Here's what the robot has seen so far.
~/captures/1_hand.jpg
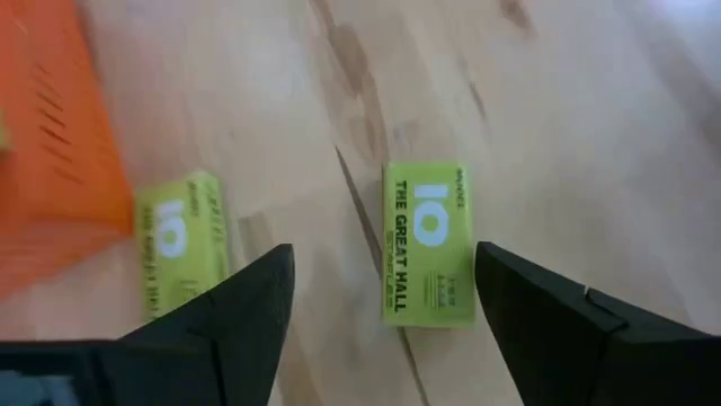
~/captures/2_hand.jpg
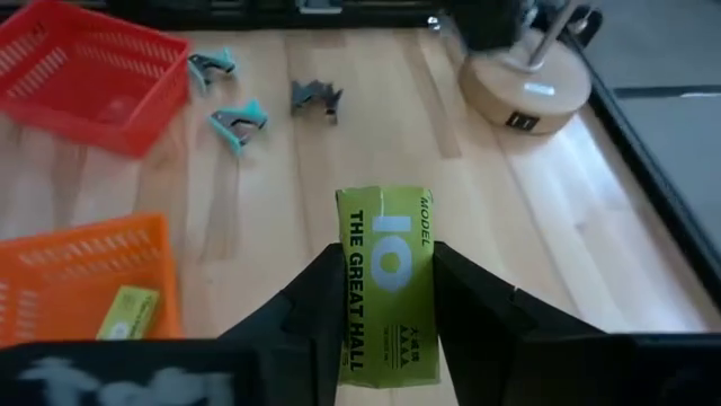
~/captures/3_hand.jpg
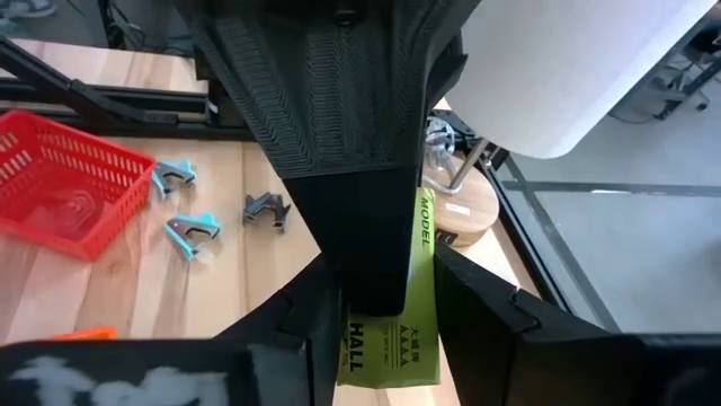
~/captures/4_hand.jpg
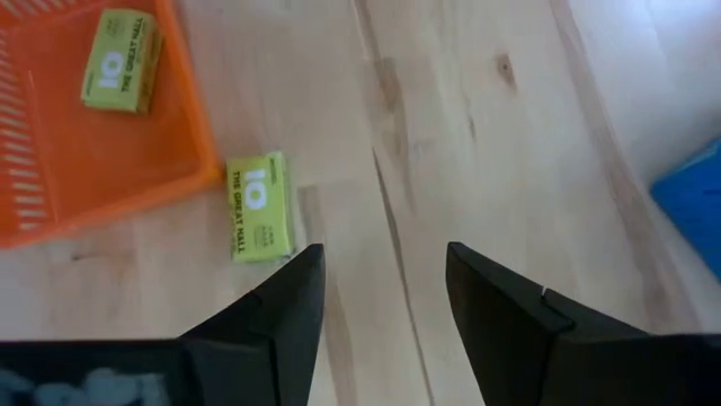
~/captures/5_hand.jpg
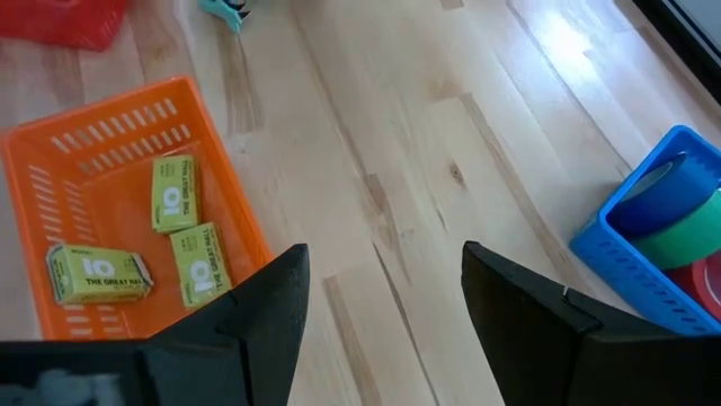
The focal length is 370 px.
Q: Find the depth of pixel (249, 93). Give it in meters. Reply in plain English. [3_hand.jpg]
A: That's 0.071 metres.
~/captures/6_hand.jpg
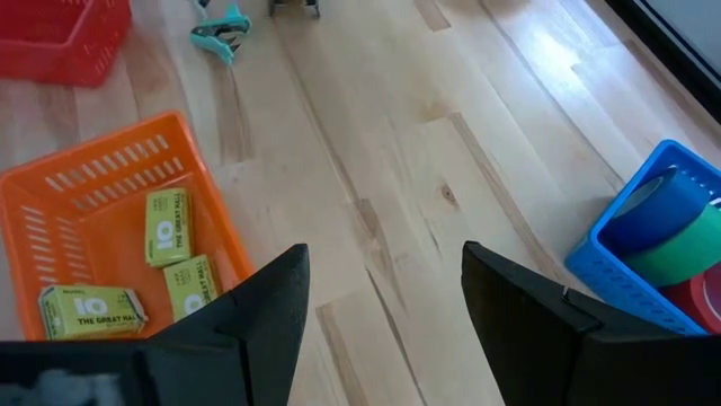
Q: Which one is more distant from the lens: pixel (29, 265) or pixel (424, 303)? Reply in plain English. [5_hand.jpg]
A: That's pixel (424, 303).
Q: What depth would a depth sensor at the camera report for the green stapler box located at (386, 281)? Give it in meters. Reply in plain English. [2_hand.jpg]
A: About 0.097 metres.
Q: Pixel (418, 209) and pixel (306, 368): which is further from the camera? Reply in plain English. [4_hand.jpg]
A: It's pixel (418, 209).
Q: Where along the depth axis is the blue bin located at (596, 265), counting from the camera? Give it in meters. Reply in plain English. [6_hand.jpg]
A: 0.238 metres.
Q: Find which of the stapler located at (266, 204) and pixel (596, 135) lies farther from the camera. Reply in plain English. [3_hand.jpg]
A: Pixel (596, 135) is deeper.
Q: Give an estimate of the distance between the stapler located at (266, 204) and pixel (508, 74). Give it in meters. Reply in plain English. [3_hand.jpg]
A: It's about 0.284 metres.
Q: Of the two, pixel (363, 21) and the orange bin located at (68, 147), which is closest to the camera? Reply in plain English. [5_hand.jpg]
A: It's the orange bin located at (68, 147).
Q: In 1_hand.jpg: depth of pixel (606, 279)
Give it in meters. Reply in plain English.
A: 0.119 metres or so.
